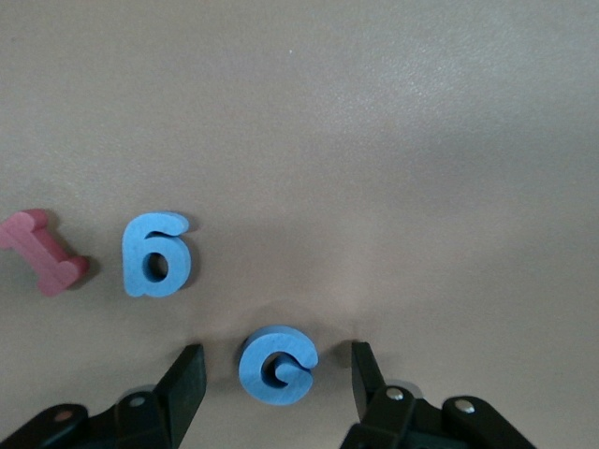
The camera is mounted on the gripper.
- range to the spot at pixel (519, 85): 144 millimetres
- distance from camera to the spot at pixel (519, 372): 161 millimetres
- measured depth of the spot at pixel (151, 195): 141 millimetres
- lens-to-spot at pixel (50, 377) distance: 148 millimetres
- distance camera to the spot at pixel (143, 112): 137 millimetres
